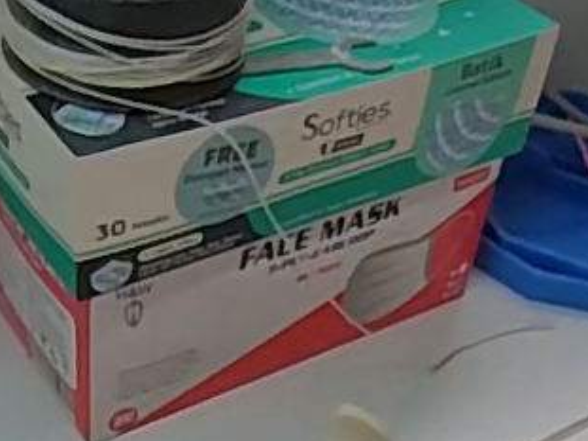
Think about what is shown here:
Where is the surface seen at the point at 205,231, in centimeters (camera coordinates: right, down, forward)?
(-3.1, 0.4, 36.9)

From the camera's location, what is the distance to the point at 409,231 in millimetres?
451

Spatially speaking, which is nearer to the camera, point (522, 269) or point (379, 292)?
point (379, 292)

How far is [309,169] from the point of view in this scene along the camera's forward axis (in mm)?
382

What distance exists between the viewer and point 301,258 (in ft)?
1.373

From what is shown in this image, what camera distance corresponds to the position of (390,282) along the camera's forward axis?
463 millimetres

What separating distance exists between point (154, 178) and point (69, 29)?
55 mm

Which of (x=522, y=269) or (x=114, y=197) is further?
(x=522, y=269)

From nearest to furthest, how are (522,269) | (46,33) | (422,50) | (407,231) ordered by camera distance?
(46,33) < (422,50) < (407,231) < (522,269)

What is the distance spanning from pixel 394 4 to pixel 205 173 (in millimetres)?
122

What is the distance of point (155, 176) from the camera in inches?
13.49

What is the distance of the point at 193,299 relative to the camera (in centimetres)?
39.8

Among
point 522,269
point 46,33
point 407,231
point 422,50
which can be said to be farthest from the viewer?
point 522,269

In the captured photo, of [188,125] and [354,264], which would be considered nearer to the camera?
[188,125]

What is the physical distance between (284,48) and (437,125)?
0.069 metres

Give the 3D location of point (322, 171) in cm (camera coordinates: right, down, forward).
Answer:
(1.0, -1.8, 38.6)

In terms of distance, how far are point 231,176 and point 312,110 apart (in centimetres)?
3.7

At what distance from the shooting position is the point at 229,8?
1.117 ft

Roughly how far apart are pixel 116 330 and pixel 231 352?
58 millimetres

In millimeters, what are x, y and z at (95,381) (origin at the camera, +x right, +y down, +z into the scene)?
(-75, 61, 398)

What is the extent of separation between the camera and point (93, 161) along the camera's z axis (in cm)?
32.5

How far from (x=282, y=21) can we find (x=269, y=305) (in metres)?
0.111

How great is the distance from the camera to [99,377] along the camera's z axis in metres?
0.397
